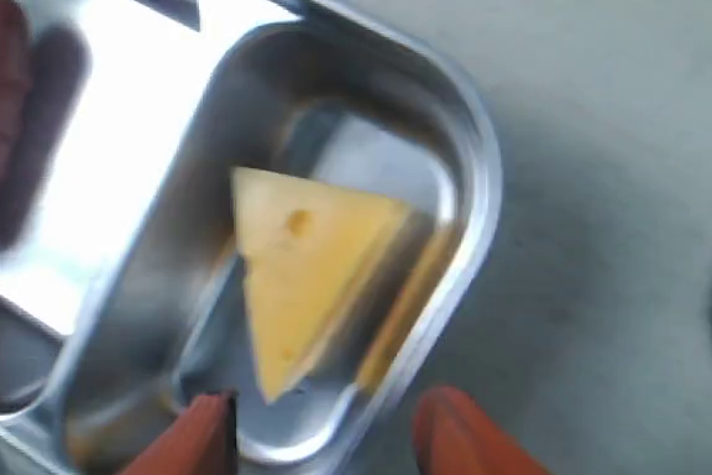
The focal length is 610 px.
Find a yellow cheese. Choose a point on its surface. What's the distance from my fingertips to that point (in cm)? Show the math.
Where the fingertips would meet: at (333, 433), depth ≈ 12.0 cm
Yellow cheese: at (314, 240), depth ≈ 18.1 cm
Ahead = object depth − fingertip depth = 18.1 − 12.0 = 6.1 cm
Right of the fingertips ≈ -0.6 cm
Down from the fingertips ≈ -4.1 cm
Total distance = √(ahead² + right² + down²) = √(6.1² + (-0.6)² + (-4.1)²) = 7.4 cm
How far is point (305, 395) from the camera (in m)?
0.208
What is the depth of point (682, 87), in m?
0.175
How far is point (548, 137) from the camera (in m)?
0.185
